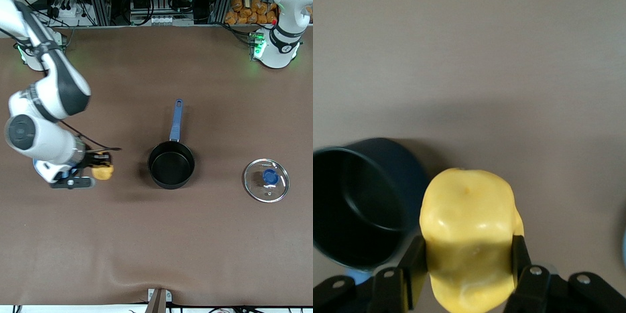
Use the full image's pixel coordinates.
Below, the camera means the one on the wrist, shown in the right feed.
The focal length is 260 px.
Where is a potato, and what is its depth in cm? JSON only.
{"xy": [468, 239], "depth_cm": 14.1}
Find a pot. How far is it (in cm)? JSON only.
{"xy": [351, 199], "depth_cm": 41.5}
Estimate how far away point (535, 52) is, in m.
0.305
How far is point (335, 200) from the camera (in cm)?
39.8
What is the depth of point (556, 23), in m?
0.293
